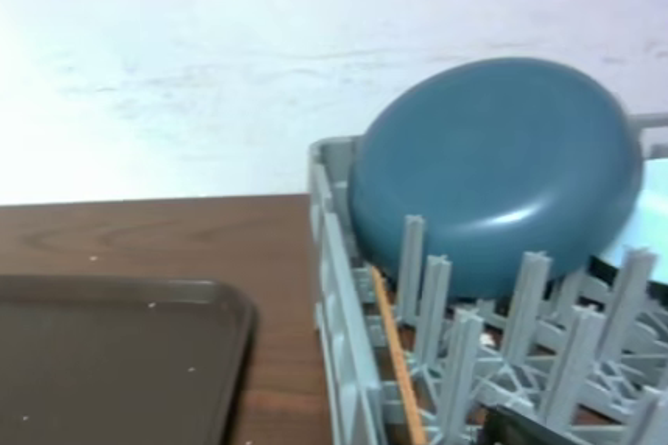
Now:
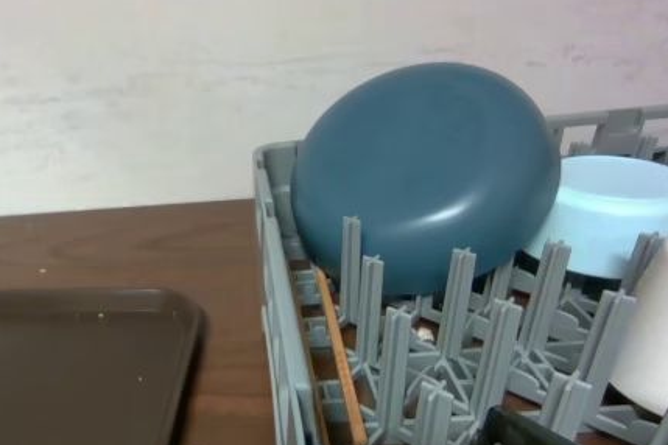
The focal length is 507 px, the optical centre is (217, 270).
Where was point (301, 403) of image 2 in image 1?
[371, 403]
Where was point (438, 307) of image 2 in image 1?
[501, 311]
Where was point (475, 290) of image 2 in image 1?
[544, 296]
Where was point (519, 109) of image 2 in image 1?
[601, 107]
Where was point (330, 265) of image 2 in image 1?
[388, 264]
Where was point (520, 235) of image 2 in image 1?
[594, 241]
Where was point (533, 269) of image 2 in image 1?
[607, 277]
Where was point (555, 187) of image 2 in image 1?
[635, 191]
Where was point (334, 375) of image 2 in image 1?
[390, 376]
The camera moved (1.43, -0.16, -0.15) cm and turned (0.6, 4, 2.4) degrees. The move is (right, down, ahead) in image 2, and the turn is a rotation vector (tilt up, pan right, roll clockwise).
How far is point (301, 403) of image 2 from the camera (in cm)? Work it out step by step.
Match in image 1: (371, 403)
Lens distortion: small
Without the rotation = (371, 403) rotated by (-0.6, -4, -2.4) degrees = (339, 400)
Disparity in x = 339 - 301 = 38 px
Pixels from centre = 339 - 217 = 122 px
Depth = (focal length * move right - pixels from centre * move ahead) / disparity = (507 * 1.43 - 122 * (-0.15)) / 38 = (725.01 - (-18.3)) / 38 = 743.31 / 38 = 19.6 cm
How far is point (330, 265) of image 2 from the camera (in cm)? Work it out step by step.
Match in image 1: (388, 264)
Lens distortion: small
Without the rotation = (388, 264) rotated by (-0.6, -4, -2.4) degrees = (349, 263)
Disparity in x = 349 - 330 = 19 px
Pixels from centre = 349 - 217 = 132 px
Depth = (focal length * move right - pixels from centre * move ahead) / disparity = (507 * 1.43 - 132 * (-0.15)) / 19 = (725.01 - (-19.8)) / 19 = 744.81 / 19 = 39.2 cm
